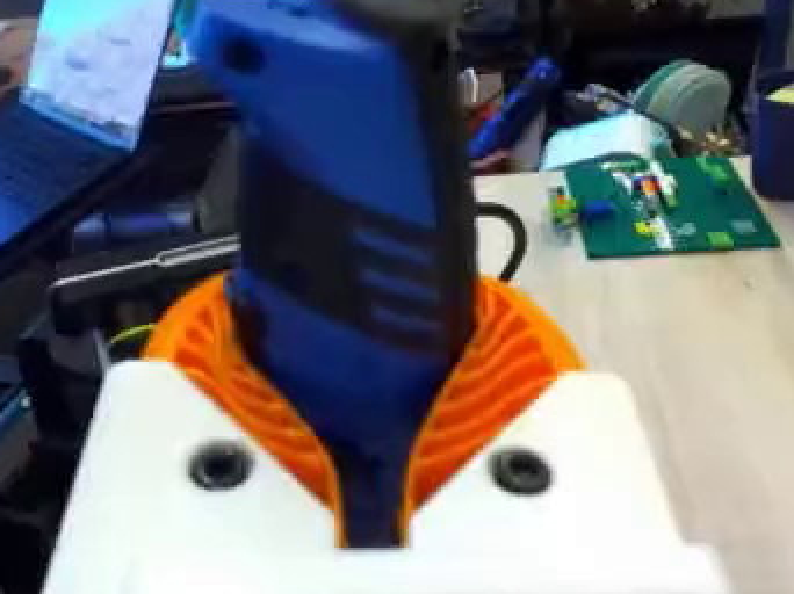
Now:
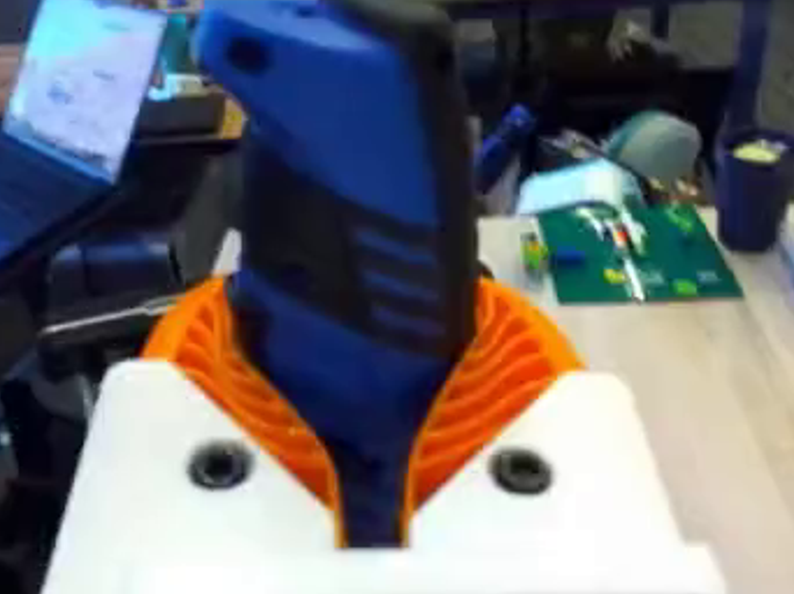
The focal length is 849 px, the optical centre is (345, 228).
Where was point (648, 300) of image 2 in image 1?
[681, 252]
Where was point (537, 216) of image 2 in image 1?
[564, 170]
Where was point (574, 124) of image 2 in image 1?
[599, 76]
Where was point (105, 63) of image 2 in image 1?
[120, 31]
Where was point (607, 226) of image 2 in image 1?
[636, 178]
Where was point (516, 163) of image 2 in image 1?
[541, 117]
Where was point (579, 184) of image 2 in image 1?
[605, 137]
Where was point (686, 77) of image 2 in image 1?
[712, 26]
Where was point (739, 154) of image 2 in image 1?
[773, 97]
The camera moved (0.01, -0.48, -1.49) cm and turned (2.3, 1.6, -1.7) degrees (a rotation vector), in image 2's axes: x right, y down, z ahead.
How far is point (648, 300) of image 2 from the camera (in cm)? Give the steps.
In image 1: (681, 252)
Lens distortion: small
Corrected for the turn = (681, 252) rotated by (-2.3, -1.6, 1.7) degrees = (653, 295)
Disparity in x = 653 − 648 = 5 px, too small to triangulate
Depth by eye ≈ 75.5 cm
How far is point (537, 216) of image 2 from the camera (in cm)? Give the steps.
In image 1: (564, 170)
Lens distortion: small
Corrected for the turn = (564, 170) rotated by (-2.3, -1.6, 1.7) degrees = (540, 211)
Disparity in y = 211 − 216 = -5 px, too small to triangulate
Depth by eye ≈ 89.1 cm
